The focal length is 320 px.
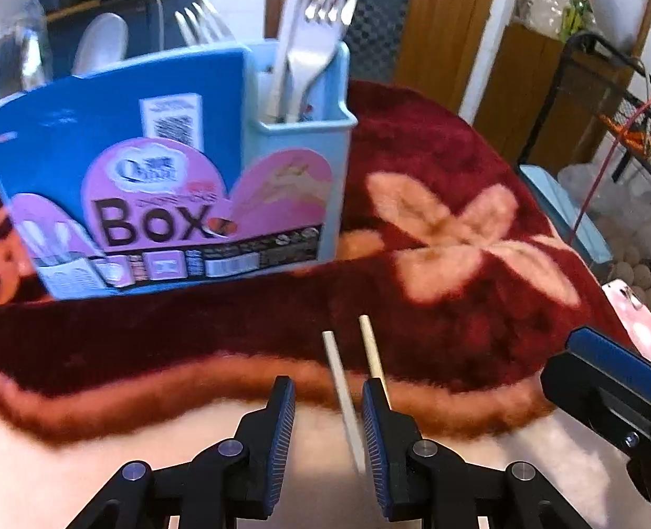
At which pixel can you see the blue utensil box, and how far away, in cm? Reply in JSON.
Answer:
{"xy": [182, 179], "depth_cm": 11.3}

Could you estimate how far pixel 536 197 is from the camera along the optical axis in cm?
38.5

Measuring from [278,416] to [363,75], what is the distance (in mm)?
1409

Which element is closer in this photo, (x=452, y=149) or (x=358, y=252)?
(x=358, y=252)

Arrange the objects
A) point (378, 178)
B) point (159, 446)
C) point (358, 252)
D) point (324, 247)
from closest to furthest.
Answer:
point (159, 446), point (324, 247), point (358, 252), point (378, 178)

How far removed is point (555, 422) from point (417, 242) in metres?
0.147

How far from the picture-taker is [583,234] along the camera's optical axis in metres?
0.334

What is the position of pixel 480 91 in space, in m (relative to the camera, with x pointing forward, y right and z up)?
(1.087, 0.620, 0.730)

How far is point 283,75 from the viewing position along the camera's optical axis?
15.2cm

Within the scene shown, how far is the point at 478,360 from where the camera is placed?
0.466ft

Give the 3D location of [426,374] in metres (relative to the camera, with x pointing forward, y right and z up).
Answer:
(0.136, 0.046, -0.049)

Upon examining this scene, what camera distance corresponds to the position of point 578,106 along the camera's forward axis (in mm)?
435

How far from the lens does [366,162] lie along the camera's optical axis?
0.818ft

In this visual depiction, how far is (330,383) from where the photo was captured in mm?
130

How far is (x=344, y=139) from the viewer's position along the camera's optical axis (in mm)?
139

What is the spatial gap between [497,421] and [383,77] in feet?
4.557

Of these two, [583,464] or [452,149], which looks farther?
[452,149]

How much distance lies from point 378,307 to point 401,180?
11.9 centimetres
